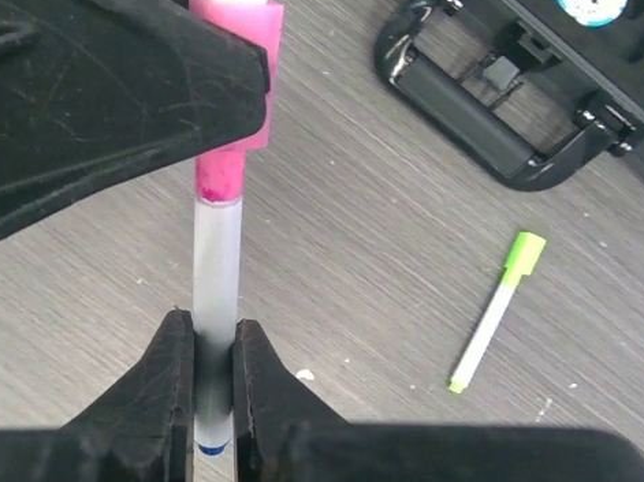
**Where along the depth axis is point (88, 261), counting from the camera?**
Roughly 33.9cm from the viewpoint.

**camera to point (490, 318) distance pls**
37.9cm, roughly.

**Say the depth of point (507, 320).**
It's about 38.9cm away.

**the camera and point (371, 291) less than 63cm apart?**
Yep

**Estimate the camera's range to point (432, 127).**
Roughly 37.9cm.

